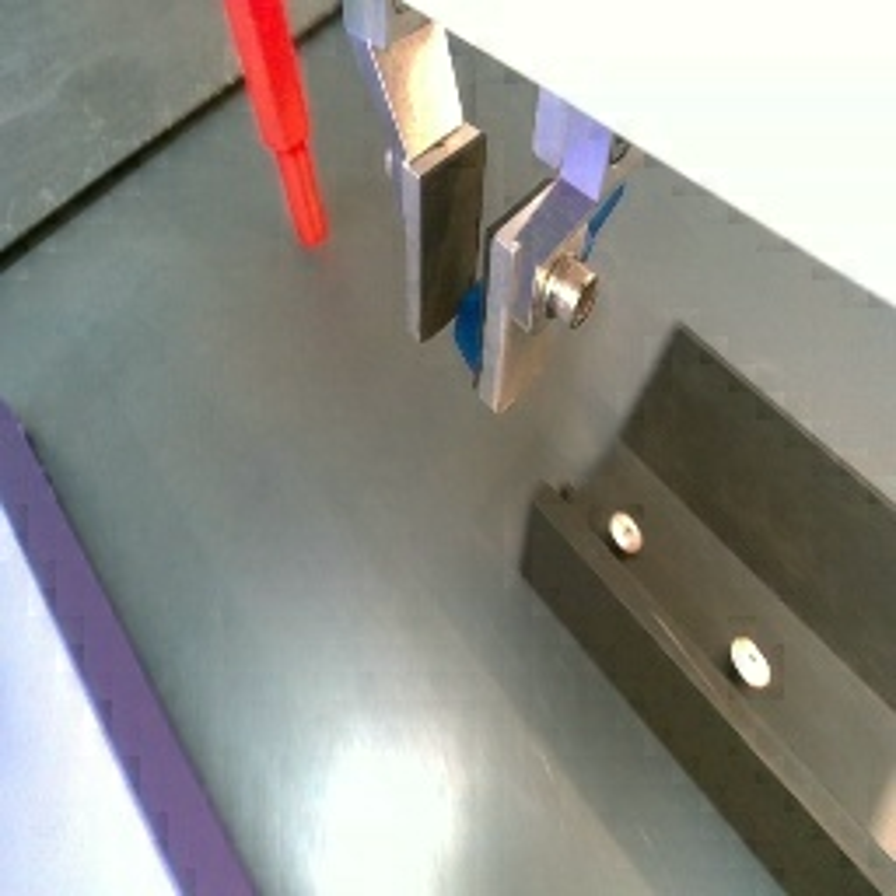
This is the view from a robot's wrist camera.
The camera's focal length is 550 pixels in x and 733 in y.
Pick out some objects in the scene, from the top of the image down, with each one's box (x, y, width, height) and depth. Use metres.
- red marker: [224, 0, 105, 245], 0.201 m
- black metal channel: [522, 329, 374, 567], 0.195 m

